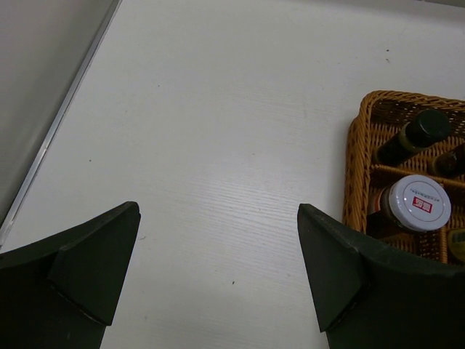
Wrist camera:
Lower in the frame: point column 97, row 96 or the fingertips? the fingertips
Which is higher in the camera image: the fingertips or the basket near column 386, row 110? the basket near column 386, row 110
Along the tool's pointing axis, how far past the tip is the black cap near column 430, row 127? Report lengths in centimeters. 16.7 centimetres
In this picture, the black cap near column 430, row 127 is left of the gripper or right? right
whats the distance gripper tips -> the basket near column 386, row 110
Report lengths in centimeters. 38.1 centimetres
